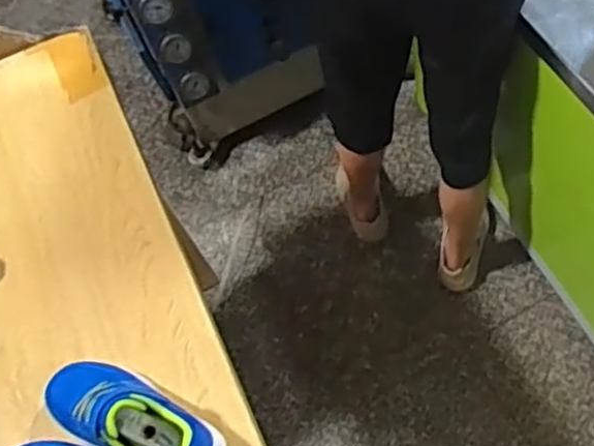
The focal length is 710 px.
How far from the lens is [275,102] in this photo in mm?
1836

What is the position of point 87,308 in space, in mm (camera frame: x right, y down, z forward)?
(-235, 98, 860)

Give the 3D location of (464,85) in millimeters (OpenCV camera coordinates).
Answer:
(263, -214, 1080)

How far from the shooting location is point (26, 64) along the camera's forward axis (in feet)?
3.608

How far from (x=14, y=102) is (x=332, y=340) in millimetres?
817

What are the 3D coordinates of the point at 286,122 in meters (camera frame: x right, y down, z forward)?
(-0.019, -0.264, 1.888)

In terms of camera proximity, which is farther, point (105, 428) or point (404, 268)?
point (404, 268)

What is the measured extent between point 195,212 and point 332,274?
41.4cm

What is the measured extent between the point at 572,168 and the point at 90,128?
2.601ft

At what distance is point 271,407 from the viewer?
1.551m

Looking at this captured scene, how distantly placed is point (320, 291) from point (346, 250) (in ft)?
0.391

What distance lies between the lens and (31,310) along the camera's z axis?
34.91 inches

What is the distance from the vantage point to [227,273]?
1.739 meters

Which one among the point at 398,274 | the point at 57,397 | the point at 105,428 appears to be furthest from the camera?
the point at 398,274

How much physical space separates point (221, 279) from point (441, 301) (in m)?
0.524

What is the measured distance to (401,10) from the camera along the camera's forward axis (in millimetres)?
1056

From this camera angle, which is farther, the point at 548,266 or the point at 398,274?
the point at 398,274

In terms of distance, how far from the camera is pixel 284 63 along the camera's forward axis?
1.697 metres

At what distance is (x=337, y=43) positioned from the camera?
1.144 metres

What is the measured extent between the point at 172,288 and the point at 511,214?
962 mm

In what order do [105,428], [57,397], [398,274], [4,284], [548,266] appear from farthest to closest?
1. [398,274]
2. [548,266]
3. [4,284]
4. [57,397]
5. [105,428]

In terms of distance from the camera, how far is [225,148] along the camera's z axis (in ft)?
6.219
